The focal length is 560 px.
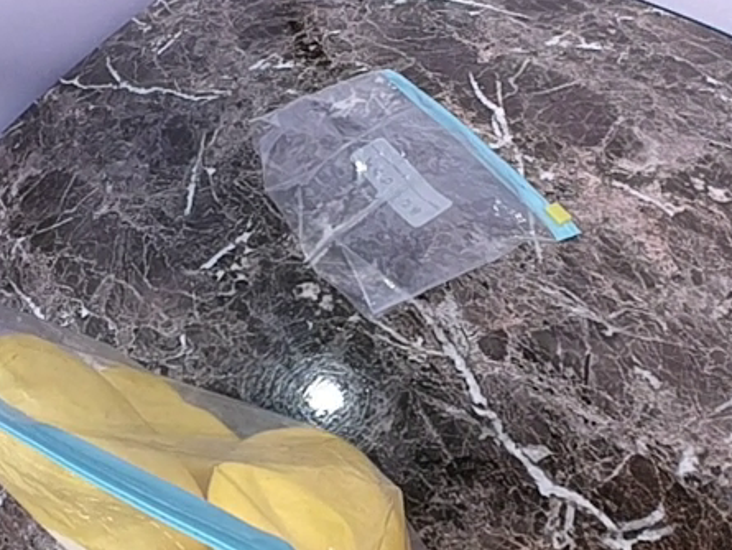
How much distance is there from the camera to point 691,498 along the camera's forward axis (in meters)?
0.216

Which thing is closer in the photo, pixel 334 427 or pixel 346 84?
pixel 334 427

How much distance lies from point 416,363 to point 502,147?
15.6 centimetres

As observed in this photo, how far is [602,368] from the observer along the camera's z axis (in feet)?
0.855

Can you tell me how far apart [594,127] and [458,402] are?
204mm

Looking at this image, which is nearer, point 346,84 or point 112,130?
point 346,84

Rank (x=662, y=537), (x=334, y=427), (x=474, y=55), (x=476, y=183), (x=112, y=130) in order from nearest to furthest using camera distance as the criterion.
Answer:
(x=662, y=537) → (x=334, y=427) → (x=476, y=183) → (x=474, y=55) → (x=112, y=130)

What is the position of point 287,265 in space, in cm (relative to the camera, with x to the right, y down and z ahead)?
(-4.8, -0.6, 33.9)

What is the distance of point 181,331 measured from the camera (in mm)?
331

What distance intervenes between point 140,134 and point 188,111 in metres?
0.048

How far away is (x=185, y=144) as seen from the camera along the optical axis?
434 mm

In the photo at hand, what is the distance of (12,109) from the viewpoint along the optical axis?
574 millimetres

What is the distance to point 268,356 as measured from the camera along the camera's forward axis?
30.8 cm

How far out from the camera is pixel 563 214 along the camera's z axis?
0.304 m

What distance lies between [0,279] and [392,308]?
1.118ft

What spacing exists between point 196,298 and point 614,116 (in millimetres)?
299

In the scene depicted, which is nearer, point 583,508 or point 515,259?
point 583,508

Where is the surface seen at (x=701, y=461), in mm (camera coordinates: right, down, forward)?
(160, 83, 223)

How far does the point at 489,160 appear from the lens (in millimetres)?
334

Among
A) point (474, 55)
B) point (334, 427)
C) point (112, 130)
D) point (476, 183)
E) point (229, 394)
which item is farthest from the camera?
point (112, 130)

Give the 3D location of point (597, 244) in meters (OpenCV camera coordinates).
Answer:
(0.130, -0.018, 0.298)

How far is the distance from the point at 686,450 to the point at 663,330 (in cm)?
6.3

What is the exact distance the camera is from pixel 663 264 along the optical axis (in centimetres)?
28.2
